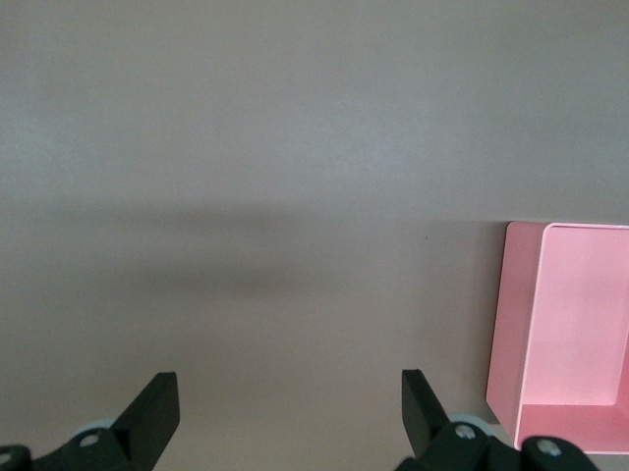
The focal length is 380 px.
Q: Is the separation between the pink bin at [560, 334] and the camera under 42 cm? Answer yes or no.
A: no
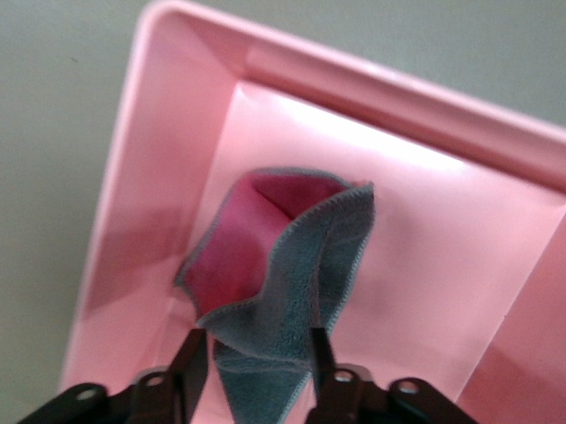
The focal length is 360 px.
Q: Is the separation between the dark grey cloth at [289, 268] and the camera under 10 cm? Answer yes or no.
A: no
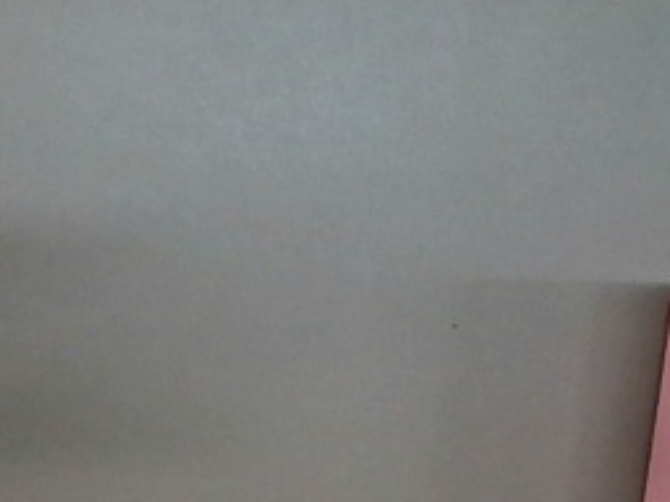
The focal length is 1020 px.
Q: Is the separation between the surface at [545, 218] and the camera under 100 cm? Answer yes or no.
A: yes
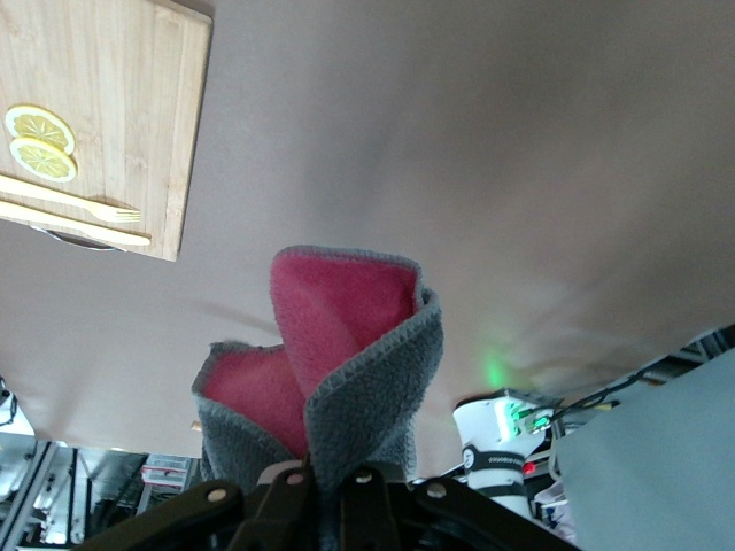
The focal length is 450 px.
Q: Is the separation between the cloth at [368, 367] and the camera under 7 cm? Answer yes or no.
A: no
